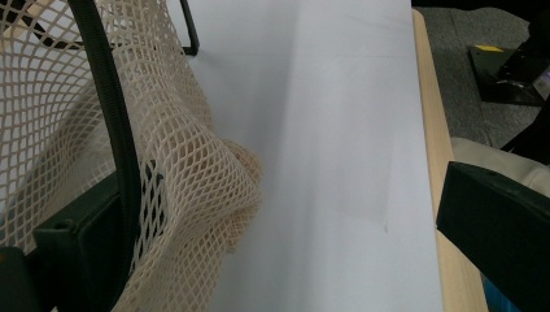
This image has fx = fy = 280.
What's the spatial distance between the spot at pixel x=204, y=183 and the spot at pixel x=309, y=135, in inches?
Approximately 5.3in
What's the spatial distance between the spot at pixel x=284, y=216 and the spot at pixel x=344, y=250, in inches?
Approximately 2.1in
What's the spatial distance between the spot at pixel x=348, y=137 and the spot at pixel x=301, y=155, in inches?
Approximately 1.9in
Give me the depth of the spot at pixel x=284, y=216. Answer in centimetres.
Approximately 22.9cm
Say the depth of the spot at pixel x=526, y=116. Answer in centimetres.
Approximately 102.6cm
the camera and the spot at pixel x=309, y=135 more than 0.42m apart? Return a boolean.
False
